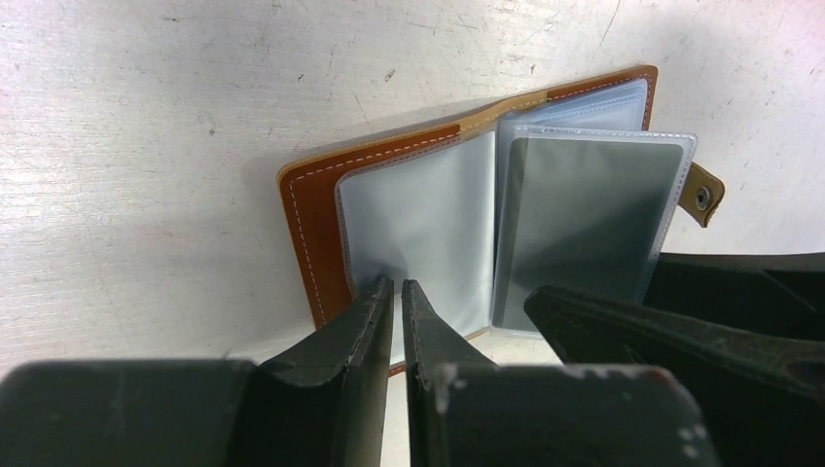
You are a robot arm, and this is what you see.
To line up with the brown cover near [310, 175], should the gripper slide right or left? left
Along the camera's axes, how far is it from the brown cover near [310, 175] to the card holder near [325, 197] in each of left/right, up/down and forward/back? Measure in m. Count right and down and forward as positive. (+0.003, +0.006, +0.005)
